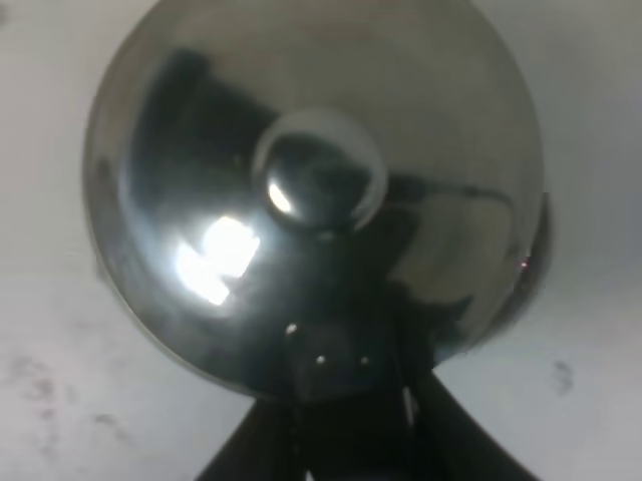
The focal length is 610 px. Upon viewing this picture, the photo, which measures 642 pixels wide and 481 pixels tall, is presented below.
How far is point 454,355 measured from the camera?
0.22m

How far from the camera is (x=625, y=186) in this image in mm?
226

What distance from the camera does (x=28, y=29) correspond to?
225mm

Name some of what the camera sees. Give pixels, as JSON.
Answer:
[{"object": "lid knob", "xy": [319, 180]}]

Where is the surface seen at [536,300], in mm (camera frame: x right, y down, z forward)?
(79, 22, 229)

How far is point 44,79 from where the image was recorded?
8.88 inches

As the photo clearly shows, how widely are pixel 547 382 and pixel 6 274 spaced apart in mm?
205

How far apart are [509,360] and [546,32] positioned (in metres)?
0.12

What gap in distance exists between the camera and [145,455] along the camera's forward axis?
0.763 ft

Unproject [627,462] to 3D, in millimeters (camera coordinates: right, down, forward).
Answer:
(114, 83, 232)

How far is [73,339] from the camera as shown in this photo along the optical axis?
231 millimetres

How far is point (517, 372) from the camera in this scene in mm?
230

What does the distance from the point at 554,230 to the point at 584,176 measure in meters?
0.02

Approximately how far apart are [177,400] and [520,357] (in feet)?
0.42

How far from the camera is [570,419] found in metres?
0.23
